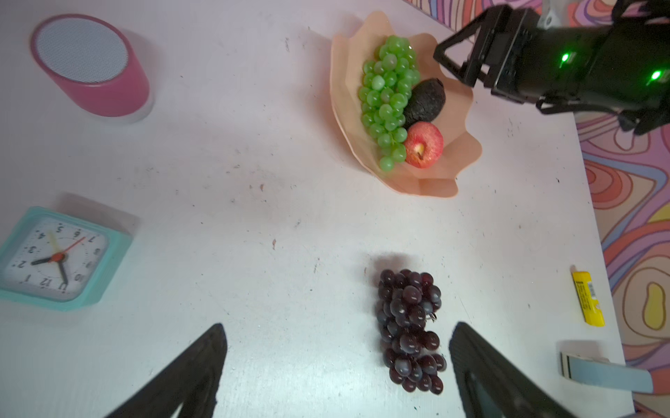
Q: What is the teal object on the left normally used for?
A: Telling the time
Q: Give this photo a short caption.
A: Robot arm above a table with fruit
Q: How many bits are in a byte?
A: Eight
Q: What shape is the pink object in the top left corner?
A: It is shaped like a cylinder.
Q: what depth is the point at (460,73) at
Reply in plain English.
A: Roughly 265 millimeters from the viewpoint.
